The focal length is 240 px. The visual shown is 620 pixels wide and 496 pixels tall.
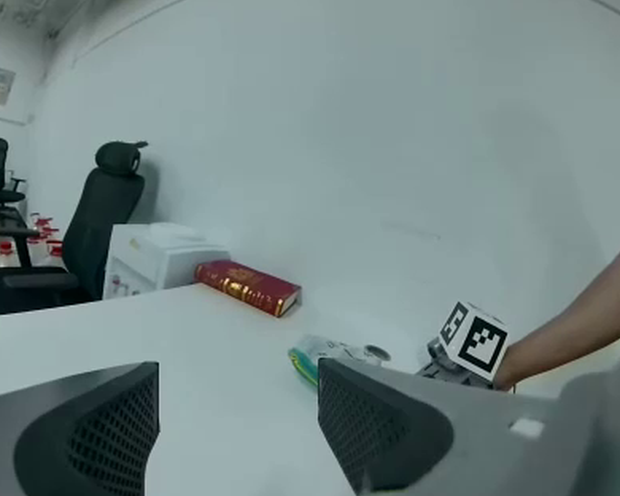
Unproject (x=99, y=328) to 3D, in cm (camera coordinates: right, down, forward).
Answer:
(-32.1, 13.3, 27.4)

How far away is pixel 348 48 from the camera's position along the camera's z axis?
685mm

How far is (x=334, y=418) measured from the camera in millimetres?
85

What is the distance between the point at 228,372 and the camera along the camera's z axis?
0.325m

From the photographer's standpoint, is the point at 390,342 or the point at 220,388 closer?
the point at 220,388

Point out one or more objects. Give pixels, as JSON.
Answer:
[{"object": "pouch", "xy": [333, 353]}]

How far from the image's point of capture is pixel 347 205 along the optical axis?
27.93 inches

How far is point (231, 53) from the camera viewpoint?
31.93 inches

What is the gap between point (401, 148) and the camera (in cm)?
66.3

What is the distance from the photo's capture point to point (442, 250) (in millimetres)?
643

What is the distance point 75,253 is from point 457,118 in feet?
4.984

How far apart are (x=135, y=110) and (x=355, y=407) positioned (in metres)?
1.559

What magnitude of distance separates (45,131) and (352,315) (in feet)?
11.562

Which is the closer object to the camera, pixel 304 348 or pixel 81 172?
pixel 304 348

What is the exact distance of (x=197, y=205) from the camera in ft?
2.822

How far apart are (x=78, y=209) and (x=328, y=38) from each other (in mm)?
1298

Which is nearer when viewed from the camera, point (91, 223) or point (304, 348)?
point (304, 348)

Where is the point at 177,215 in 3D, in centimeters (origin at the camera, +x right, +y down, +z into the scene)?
(-54.7, -13.8, 89.3)
